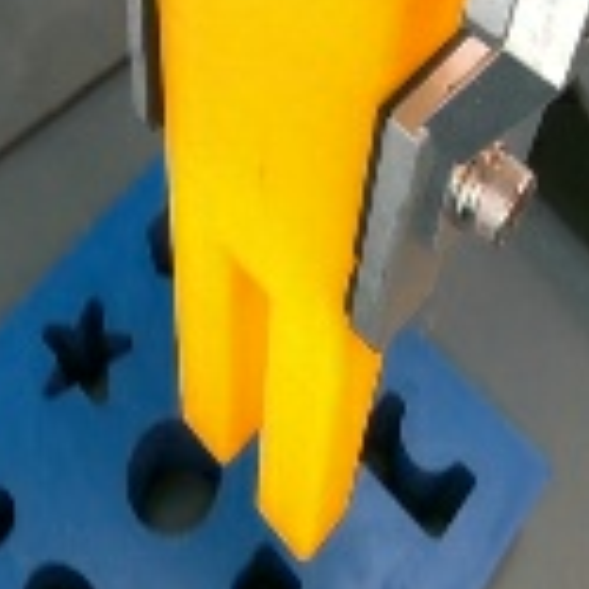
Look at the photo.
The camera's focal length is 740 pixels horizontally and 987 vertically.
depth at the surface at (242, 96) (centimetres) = 13.4
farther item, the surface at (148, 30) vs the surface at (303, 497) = surface at (303, 497)
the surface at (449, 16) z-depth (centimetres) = 11.0
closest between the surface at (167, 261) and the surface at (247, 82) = surface at (247, 82)
